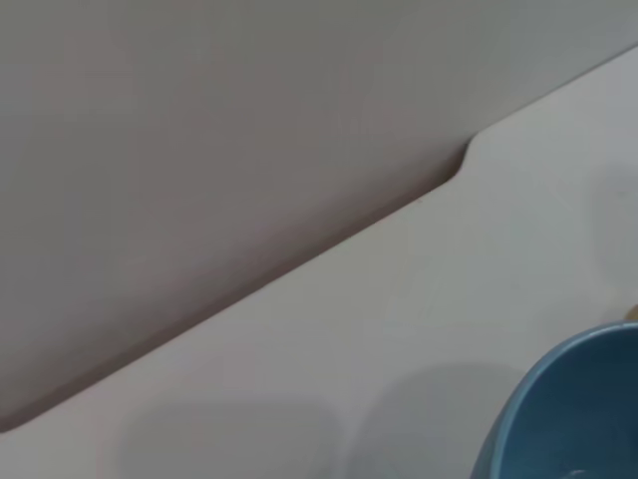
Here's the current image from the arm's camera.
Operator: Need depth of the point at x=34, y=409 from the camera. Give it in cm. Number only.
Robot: 34.8
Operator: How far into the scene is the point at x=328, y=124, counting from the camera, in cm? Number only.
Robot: 34.1
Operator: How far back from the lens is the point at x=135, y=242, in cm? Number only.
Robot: 30.9
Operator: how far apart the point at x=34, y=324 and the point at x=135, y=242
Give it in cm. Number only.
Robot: 6.3
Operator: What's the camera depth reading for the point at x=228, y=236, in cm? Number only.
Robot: 35.3
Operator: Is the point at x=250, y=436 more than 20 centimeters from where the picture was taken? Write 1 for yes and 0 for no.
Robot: 1
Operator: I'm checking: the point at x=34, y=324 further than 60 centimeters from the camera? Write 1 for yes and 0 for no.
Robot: 0
